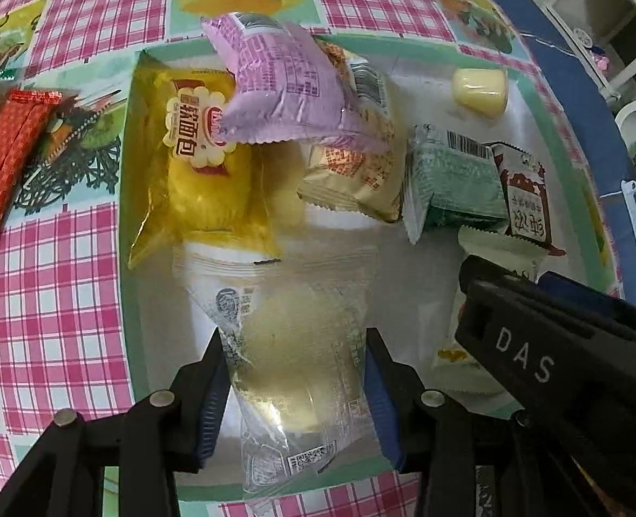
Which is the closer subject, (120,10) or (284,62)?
(284,62)

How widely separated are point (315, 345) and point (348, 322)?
0.046 feet

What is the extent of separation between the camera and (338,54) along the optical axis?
152 millimetres

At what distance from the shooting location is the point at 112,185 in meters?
0.155

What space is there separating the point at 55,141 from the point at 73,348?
0.426 ft

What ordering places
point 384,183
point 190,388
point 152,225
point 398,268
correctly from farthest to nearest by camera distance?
point 398,268 > point 384,183 > point 152,225 > point 190,388

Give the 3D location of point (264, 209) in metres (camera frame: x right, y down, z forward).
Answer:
(-0.024, -0.022, 0.146)

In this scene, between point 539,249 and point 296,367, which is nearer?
point 296,367

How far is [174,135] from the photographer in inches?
4.71

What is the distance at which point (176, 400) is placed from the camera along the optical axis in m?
0.073

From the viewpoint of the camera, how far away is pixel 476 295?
8.7cm

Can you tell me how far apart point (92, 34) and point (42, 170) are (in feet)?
0.398

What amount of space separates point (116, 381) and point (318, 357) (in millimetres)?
111

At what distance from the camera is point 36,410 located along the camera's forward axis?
0.117 m

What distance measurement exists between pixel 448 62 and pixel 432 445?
0.245m

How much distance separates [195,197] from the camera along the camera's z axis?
12.6 centimetres

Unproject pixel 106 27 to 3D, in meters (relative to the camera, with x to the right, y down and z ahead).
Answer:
(-0.160, -0.179, 0.170)

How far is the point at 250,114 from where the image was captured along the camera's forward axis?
10.0 centimetres

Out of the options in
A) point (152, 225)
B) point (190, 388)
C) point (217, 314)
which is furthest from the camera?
point (152, 225)

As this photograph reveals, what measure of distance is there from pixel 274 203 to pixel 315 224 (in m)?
0.023

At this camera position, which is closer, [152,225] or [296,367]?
[296,367]

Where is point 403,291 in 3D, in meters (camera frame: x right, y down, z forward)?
(0.045, 0.017, 0.172)

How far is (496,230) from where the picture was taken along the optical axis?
0.172m
